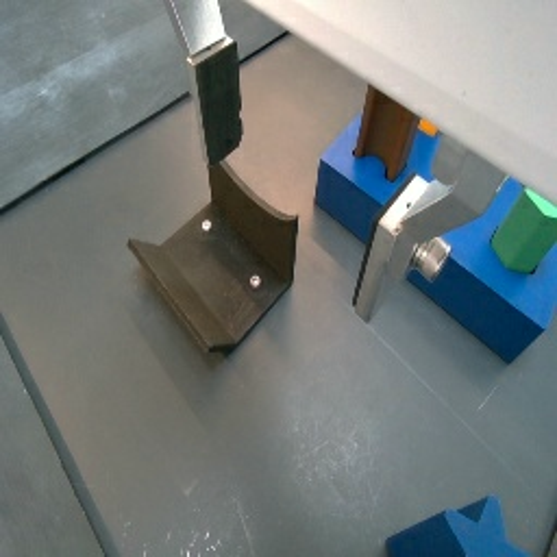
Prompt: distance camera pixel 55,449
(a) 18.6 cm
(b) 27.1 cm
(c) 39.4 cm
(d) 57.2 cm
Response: (b)

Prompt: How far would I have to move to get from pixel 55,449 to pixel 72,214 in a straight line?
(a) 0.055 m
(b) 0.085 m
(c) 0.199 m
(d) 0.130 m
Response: (c)

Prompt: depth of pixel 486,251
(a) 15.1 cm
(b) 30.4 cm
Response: (b)

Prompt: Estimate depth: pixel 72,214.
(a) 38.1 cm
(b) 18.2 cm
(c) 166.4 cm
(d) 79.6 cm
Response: (a)

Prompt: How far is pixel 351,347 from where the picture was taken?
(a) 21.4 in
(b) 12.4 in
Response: (b)

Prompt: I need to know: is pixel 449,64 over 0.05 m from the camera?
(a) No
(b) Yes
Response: (b)

